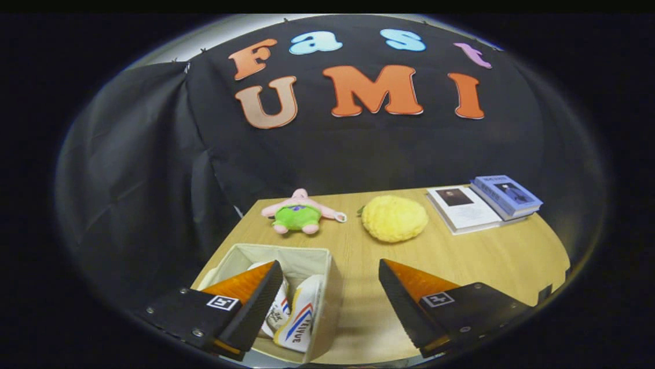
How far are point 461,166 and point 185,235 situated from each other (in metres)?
1.388

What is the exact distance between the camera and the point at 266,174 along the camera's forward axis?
2.835ft

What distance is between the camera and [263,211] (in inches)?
21.60

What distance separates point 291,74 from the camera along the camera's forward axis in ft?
1.973

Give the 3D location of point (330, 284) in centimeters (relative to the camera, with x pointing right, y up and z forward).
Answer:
(0.5, -16.0, 23.4)

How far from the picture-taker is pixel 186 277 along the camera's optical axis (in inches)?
27.39

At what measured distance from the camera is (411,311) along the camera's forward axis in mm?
71

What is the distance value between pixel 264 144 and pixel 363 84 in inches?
19.54

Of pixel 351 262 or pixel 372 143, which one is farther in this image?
pixel 372 143

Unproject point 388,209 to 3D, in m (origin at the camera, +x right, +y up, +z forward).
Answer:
(0.146, -0.067, 0.432)

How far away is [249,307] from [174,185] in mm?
942

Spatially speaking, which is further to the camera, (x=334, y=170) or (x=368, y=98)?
(x=334, y=170)

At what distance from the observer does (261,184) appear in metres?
0.898

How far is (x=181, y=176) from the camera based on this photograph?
73.4cm

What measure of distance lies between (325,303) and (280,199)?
25.10 inches

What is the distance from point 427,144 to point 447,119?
0.149m

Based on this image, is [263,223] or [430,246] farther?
[263,223]

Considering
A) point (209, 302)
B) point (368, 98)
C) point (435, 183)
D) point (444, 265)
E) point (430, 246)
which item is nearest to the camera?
point (209, 302)

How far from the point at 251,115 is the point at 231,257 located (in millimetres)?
664

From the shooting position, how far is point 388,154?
718 millimetres

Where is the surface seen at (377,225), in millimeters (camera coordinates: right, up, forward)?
(118, -110, 422)

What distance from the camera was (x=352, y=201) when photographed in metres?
0.696

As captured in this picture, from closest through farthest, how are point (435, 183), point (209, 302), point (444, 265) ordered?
point (209, 302), point (444, 265), point (435, 183)
